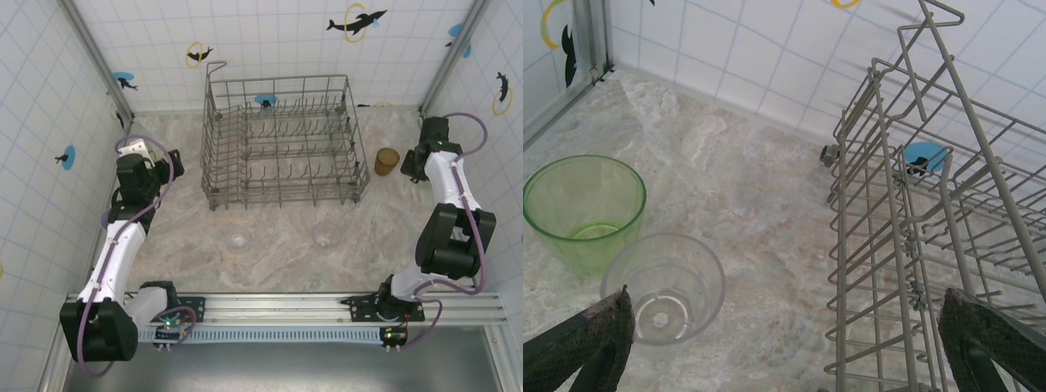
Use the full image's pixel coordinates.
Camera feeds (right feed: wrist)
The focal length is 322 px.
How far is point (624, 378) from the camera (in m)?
0.26
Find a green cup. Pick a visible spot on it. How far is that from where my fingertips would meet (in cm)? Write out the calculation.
Where the fingertips would meet: pixel (788, 307), depth ~ 9.6 cm
Green cup: pixel (585, 207), depth ~ 30.7 cm
Ahead = object depth - fingertip depth = 30.7 - 9.6 = 21.1 cm
Right of the fingertips ~ -19.3 cm
Down from the fingertips ~ -2.3 cm
Straight-line distance = sqrt(ahead**2 + right**2 + down**2) = sqrt(21.1**2 + (-19.3)**2 + (-2.3)**2) = 28.7 cm
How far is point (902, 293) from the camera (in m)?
0.20
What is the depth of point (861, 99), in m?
0.39
